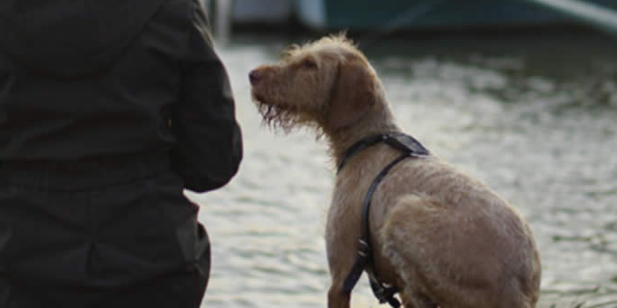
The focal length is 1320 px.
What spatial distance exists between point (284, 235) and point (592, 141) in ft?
10.5

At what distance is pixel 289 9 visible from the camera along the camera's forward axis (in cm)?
1503

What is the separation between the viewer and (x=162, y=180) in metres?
3.52

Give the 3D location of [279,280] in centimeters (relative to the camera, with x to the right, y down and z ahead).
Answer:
(-15, 63, 664)

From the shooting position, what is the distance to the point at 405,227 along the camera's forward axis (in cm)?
367

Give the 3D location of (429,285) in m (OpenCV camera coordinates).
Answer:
(0.34, 0.37, 3.67)

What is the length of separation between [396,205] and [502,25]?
437 inches

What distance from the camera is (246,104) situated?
37.2 feet

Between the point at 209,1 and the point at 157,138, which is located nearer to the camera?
the point at 157,138

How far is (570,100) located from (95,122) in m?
8.39

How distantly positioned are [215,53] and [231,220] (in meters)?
4.28

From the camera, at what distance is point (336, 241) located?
4.06 meters

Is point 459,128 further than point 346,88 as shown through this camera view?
Yes

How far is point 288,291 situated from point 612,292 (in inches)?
61.0

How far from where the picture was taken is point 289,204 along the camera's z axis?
8134mm

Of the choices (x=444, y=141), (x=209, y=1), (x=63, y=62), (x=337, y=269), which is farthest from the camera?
(x=209, y=1)

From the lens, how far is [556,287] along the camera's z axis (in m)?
6.32

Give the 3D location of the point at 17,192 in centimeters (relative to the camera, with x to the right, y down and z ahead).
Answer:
(-76, 10, 346)

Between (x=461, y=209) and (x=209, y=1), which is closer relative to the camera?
(x=461, y=209)

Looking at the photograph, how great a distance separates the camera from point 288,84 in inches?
163

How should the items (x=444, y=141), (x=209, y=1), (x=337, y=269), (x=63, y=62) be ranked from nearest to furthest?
1. (x=63, y=62)
2. (x=337, y=269)
3. (x=444, y=141)
4. (x=209, y=1)

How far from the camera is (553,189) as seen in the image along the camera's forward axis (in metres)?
8.30

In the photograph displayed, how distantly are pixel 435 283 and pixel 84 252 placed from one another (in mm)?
959
